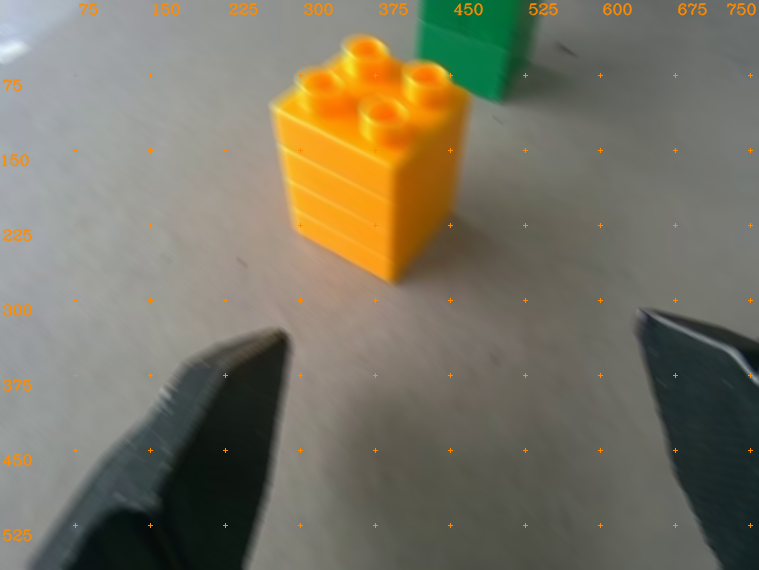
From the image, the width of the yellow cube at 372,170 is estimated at 5 cm.
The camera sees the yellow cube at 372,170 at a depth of 11 cm.
